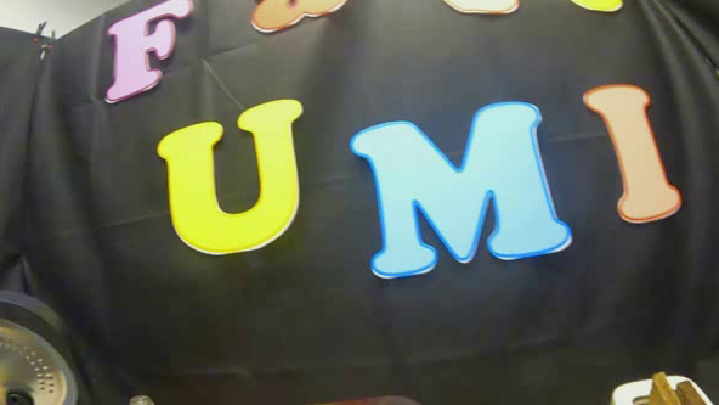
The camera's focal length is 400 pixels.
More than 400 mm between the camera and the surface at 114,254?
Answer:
Yes.
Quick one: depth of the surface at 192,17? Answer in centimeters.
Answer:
84.0
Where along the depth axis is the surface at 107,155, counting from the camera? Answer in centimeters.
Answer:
78.7
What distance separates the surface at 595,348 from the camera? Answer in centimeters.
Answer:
58.7
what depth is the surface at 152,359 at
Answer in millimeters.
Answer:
703
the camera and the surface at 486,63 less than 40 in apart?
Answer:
Yes.
